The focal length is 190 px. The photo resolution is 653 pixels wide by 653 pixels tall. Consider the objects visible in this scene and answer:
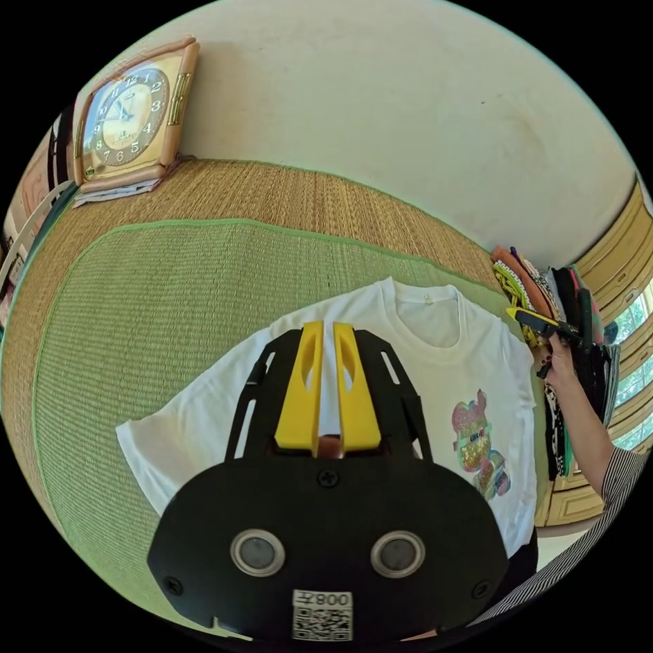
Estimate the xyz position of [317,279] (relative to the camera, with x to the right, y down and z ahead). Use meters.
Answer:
(-0.015, -0.074, 0.304)

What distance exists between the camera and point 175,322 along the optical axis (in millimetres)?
209

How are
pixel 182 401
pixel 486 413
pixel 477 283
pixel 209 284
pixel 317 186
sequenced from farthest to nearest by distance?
pixel 477 283 > pixel 317 186 > pixel 486 413 > pixel 209 284 > pixel 182 401

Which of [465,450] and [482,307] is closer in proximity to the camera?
[465,450]

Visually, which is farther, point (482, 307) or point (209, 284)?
point (482, 307)

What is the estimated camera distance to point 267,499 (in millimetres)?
40

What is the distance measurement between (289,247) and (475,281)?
1.957 ft

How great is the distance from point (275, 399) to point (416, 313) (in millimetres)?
325

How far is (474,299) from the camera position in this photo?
47.2 centimetres

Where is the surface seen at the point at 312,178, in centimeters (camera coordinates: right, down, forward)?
(-3.9, -41.8, 45.8)

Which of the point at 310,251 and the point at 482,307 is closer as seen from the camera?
the point at 310,251

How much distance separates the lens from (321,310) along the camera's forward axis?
0.27 m

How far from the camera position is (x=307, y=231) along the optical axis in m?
0.35

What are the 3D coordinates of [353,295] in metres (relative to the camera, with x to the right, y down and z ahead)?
(0.042, -0.049, 0.303)

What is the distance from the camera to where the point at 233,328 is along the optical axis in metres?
0.23

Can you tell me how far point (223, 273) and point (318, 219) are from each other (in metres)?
0.23

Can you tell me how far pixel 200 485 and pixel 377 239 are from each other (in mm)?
476

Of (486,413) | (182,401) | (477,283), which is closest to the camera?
(182,401)

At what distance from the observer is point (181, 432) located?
0.519 ft

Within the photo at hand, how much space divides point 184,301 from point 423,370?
37.4cm

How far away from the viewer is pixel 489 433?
28.0cm

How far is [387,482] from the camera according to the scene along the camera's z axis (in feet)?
0.14

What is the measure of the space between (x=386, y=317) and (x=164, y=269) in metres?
0.36
